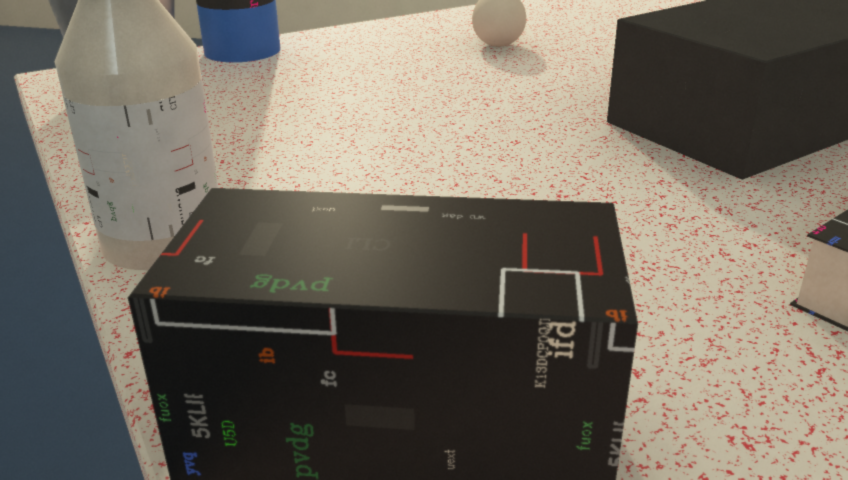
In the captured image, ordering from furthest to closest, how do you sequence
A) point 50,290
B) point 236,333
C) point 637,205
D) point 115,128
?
point 50,290
point 637,205
point 115,128
point 236,333

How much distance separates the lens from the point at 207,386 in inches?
8.66

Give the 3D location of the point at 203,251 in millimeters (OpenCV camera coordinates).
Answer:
(-61, 3, 226)

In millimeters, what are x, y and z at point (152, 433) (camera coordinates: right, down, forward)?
(-90, 64, 269)

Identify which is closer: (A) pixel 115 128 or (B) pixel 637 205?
(A) pixel 115 128

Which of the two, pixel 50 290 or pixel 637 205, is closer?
pixel 637 205

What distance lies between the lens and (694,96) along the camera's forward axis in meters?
0.439

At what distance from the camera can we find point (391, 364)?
0.209 metres

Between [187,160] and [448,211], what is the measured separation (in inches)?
5.87

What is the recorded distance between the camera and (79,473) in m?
1.305

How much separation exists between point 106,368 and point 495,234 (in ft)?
4.816

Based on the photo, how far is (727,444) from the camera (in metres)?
0.261

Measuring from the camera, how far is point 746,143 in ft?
1.376

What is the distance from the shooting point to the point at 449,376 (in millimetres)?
209

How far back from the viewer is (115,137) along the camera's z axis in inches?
12.87

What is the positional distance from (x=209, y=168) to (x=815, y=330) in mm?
259

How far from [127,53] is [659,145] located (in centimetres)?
29.6
